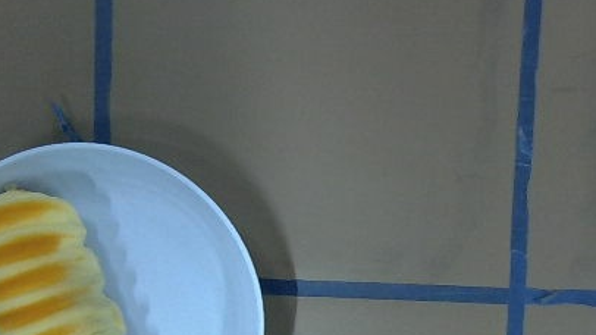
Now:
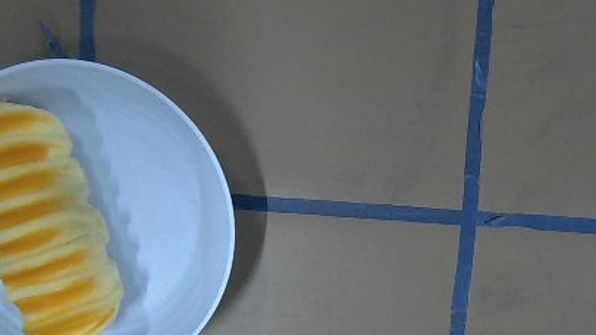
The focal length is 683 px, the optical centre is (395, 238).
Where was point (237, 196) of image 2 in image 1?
[265, 280]
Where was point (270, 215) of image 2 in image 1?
[300, 300]
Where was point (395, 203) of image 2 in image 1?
[436, 283]
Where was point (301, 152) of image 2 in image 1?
[333, 231]
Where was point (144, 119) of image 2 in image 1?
[163, 202]
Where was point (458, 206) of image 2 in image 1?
[505, 284]
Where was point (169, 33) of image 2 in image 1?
[189, 109]
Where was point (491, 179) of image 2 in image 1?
[539, 254]
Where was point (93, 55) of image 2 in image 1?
[108, 136]
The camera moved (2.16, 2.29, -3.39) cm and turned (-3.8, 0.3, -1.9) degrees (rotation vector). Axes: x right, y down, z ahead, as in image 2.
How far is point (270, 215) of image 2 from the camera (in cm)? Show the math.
Same point in image 1: (300, 300)
Lens distortion: small
Without the rotation = (300, 300) rotated by (3.8, -0.3, 1.9) degrees = (295, 251)
Disparity in y = 251 − 215 = 36 px
Pixels from centre = 251 − 238 = 13 px
Depth = (focal length × move down − pixels from centre × move ahead) / disparity = (683 × 2.29 − 13 × (-3.39)) / 36 = (1564.07 − (-44.07)) / 36 = 1608.14 / 36 = 44.7 cm
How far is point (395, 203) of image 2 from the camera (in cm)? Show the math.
Same point in image 1: (436, 283)
Lens distortion: small
Without the rotation = (436, 283) rotated by (3.8, -0.3, 1.9) degrees = (432, 239)
Disparity in x = 432 − 395 = 37 px
Pixels from centre = 432 − 395 = 37 px
Depth = (focal length × move right − pixels from centre × move ahead) / disparity = (683 × 2.16 − 37 × (-3.39)) / 37 = (1475.28 − (-125.43)) / 37 = 1600.71 / 37 = 43.3 cm
